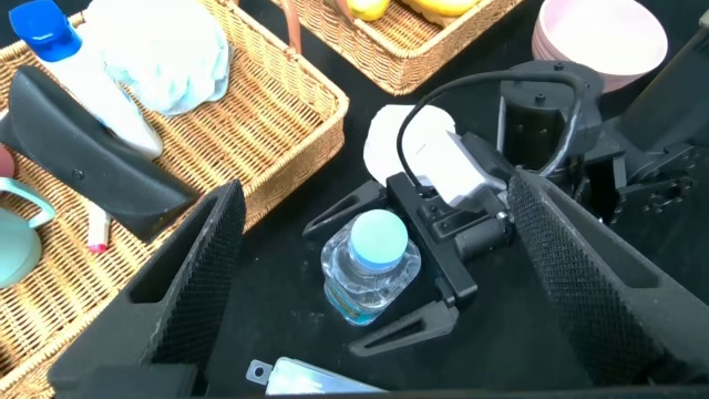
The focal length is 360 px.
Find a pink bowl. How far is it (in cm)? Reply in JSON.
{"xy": [602, 33], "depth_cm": 47.1}
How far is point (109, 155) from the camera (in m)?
0.298
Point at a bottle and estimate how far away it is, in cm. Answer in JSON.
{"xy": [370, 258], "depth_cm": 19.2}
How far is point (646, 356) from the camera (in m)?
0.066
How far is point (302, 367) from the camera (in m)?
0.303
